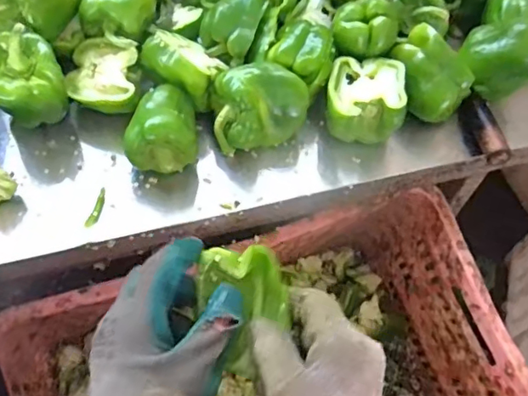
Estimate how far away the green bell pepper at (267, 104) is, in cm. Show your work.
Endpoints: (212, 101), (311, 101)
True size: about 10.7 cm
Size in pixels = 311 - 212 = 99 px
Focal length: about 540 px
Distance from the camera = focal length * true size / size in pixels = 540 * 10.7 / 99 = 58.4 cm
